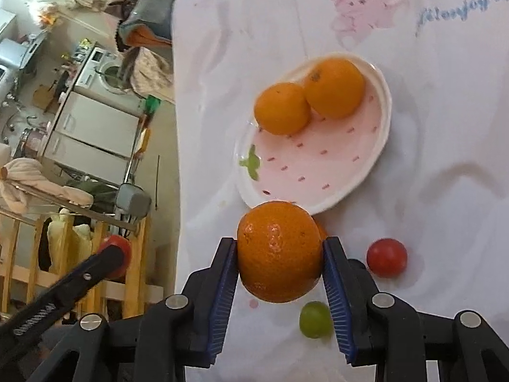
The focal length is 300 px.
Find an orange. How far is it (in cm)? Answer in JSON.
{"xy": [278, 251], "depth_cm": 10.5}
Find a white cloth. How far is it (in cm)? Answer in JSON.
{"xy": [508, 140], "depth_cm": 16.9}
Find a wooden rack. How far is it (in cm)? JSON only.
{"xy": [33, 259], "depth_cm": 127.6}
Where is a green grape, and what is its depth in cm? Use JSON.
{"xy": [316, 320], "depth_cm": 21.6}
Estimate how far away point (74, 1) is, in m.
2.080
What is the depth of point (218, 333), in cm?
7.5
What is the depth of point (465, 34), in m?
0.214
